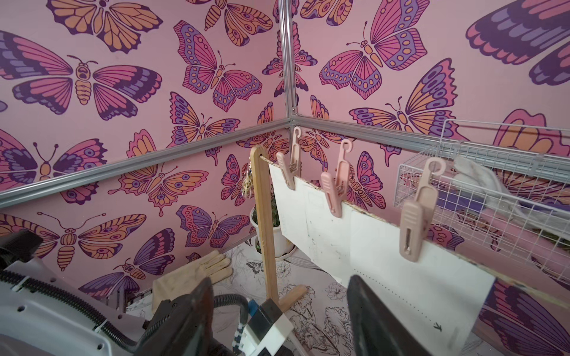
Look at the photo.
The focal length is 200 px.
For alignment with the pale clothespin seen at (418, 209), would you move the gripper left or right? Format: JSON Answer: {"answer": "right"}
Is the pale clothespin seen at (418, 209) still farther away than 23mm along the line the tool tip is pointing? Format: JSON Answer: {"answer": true}
